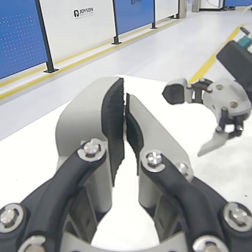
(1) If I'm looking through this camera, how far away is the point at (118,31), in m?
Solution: 3.76
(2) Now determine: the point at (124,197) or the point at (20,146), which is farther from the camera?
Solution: point at (20,146)
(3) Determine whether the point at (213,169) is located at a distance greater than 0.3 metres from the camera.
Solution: yes
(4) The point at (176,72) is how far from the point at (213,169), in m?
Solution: 2.24
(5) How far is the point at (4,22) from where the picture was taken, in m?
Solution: 2.17
